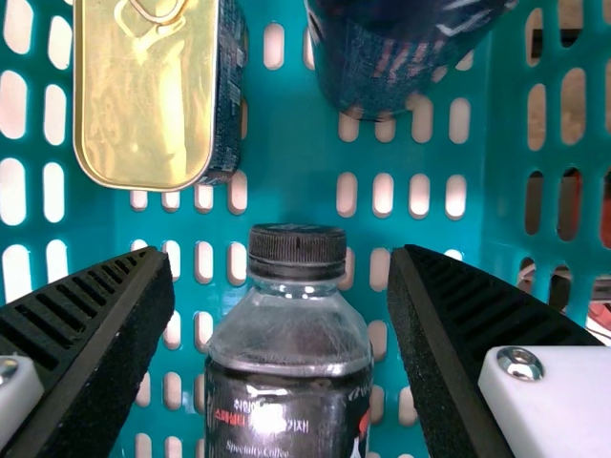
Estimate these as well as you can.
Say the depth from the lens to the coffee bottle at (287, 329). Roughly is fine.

Roughly 5 inches

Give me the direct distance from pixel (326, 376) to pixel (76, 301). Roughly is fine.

Roughly 3 inches

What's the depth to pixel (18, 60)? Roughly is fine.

Roughly 6 inches

